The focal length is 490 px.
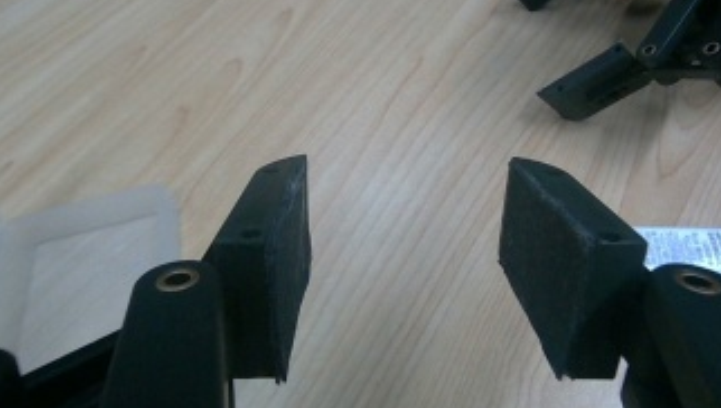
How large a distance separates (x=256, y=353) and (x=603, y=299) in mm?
55

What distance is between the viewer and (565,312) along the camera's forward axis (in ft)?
0.26

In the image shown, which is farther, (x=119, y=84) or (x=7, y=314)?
(x=119, y=84)

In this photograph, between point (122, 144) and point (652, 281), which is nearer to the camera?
point (652, 281)

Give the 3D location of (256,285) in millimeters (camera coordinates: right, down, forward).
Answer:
(-16, 13, 76)

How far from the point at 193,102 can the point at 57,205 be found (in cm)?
8.4

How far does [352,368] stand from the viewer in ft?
0.59

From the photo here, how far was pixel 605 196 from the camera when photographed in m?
0.20

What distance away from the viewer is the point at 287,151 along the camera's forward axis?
0.24 m

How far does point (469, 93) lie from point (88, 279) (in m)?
0.20

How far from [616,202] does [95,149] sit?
251 millimetres

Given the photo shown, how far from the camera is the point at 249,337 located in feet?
0.26

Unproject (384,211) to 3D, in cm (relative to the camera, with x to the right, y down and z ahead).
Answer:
(1.0, 0.3, 21.2)

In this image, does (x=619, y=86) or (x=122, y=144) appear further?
(x=122, y=144)

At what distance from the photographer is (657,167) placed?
8.19 inches

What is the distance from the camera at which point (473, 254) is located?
19.7 centimetres

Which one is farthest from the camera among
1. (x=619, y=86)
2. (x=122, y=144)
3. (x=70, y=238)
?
(x=122, y=144)

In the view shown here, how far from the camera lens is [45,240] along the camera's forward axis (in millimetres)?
224

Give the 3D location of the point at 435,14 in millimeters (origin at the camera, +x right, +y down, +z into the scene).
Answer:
(44, -110, 277)

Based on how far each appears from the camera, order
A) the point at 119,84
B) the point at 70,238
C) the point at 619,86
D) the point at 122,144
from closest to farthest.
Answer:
the point at 619,86
the point at 70,238
the point at 122,144
the point at 119,84

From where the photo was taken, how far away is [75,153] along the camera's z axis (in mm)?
251

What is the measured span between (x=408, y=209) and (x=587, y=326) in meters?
0.14
